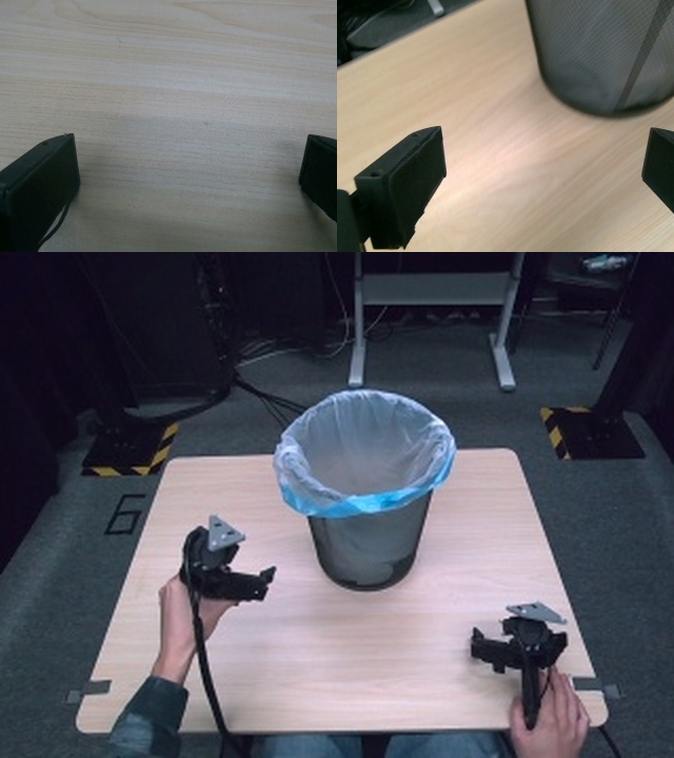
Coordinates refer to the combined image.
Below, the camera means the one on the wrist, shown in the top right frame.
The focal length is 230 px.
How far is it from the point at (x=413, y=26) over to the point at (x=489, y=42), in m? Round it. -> ~1.45 meters
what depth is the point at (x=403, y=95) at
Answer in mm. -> Its depth is about 351 millimeters.
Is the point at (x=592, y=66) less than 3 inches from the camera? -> no
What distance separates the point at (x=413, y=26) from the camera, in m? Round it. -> 1.59 meters.
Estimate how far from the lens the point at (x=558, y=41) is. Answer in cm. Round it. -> Its depth is about 21 centimeters.
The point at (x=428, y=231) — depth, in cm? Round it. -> Roughly 24 centimeters.
